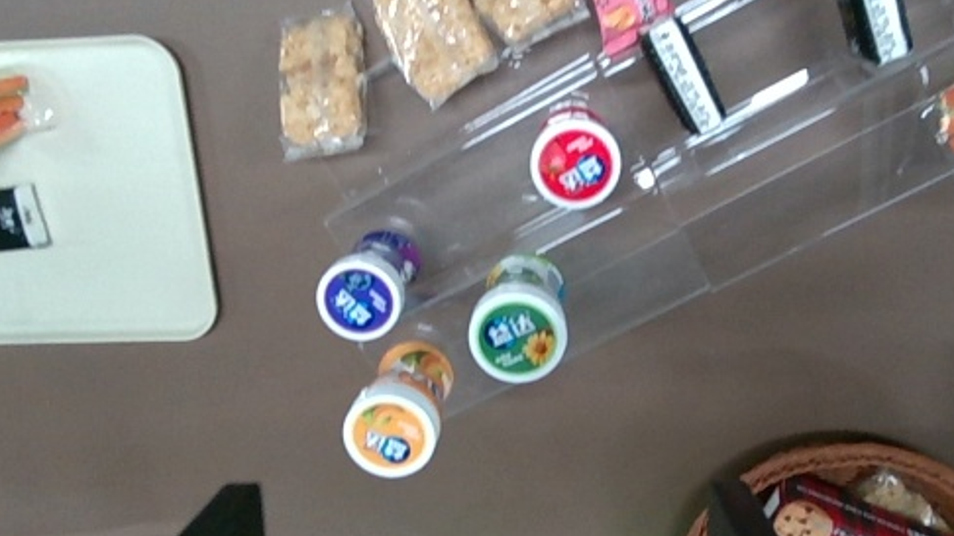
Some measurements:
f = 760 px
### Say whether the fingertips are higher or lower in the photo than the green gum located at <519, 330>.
Lower.

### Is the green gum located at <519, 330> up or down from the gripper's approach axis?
Down.

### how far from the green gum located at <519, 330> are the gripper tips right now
Approximately 269 mm.

